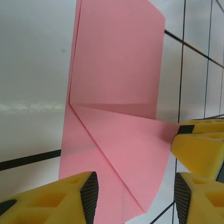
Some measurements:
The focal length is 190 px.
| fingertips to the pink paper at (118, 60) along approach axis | 70 mm. |
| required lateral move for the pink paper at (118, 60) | Left. |
